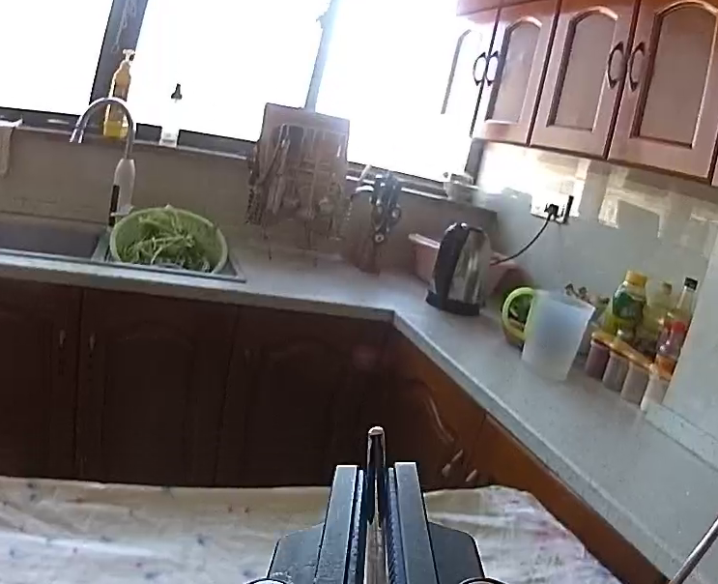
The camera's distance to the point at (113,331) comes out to one hundred twenty-two centimetres.
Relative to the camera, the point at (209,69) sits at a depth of one hundred eighty-one centimetres.
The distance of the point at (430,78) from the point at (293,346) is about one hundred sixteen centimetres.
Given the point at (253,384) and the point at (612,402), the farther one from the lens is the point at (253,384).
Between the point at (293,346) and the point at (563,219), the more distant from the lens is the point at (563,219).
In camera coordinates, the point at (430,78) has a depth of two hundred centimetres.
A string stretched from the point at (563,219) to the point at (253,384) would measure one hundred two centimetres.
